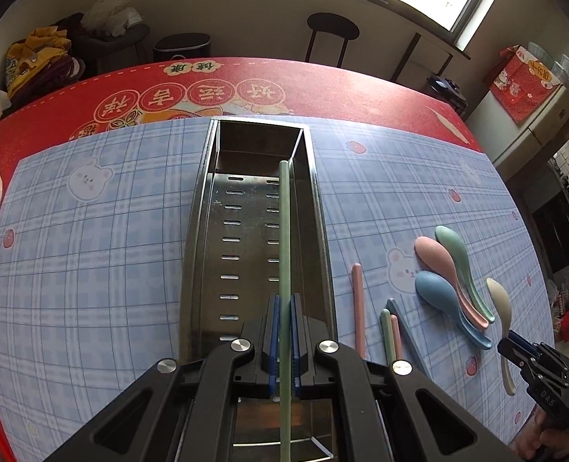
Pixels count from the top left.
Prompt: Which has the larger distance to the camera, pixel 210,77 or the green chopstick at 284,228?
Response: Pixel 210,77.

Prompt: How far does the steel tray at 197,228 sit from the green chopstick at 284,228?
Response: Around 5.9cm.

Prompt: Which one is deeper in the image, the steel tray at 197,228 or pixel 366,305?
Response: Pixel 366,305.

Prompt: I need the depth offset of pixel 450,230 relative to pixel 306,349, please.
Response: Around 17.3cm.

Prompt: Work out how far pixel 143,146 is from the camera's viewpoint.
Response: Around 22.3cm.

